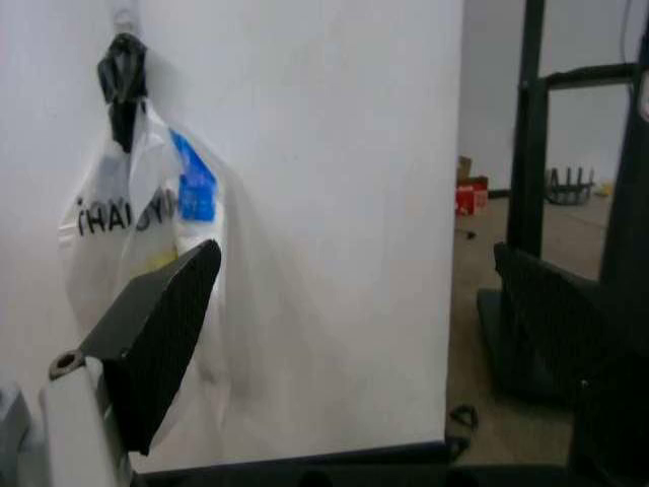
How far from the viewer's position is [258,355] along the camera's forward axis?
596mm

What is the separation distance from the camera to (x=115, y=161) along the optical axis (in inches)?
19.79

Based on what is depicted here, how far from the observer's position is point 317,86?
513 millimetres

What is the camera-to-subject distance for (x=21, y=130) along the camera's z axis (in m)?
0.50

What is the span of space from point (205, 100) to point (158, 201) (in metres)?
0.14

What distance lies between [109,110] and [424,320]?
1.880 ft

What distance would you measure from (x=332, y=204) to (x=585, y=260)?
5.197 ft

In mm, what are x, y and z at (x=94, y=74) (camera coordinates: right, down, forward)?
(-341, -197, 492)

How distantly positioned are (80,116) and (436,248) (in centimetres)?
59.7

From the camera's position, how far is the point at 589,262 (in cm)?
150.6

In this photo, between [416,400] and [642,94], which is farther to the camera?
[416,400]

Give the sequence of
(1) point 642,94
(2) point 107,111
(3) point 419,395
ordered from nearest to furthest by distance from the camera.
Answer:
(1) point 642,94 → (2) point 107,111 → (3) point 419,395

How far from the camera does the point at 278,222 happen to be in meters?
0.55

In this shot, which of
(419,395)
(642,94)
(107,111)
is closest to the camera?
(642,94)

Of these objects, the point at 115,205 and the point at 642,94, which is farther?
the point at 115,205

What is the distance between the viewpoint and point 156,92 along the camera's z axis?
0.50m

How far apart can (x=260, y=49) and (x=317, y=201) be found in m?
0.20

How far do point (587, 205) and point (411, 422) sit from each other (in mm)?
2315

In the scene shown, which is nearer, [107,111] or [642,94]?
[642,94]

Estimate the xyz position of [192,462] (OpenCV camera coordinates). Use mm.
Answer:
(-247, 310, 631)

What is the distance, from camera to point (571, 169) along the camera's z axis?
2357mm

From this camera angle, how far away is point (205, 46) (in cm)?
49.3

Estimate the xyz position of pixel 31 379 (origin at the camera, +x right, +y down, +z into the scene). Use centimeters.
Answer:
(-51.3, 17.6, 58.0)
